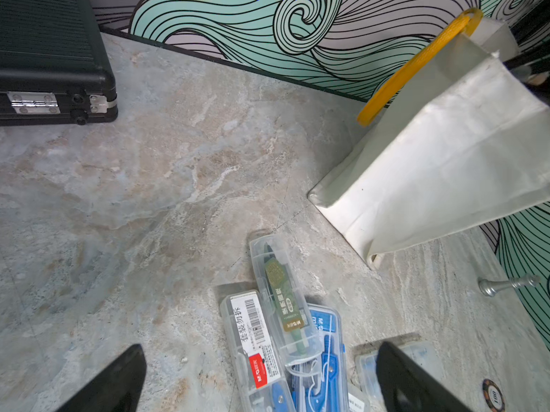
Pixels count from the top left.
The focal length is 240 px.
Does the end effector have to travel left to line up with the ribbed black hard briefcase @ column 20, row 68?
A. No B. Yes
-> B.
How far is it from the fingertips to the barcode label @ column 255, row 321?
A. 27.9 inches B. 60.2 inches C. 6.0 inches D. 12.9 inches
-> C.
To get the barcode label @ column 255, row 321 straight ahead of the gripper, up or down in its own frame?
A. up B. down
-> B.
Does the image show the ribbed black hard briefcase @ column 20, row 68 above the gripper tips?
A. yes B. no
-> A.
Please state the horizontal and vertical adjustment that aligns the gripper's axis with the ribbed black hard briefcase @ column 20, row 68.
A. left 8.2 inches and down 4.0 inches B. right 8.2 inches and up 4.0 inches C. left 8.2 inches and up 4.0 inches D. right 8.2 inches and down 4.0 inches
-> C.
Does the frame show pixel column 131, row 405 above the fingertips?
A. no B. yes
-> A.
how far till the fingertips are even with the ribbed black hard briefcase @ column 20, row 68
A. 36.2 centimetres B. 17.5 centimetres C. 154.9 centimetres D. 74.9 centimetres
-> B.
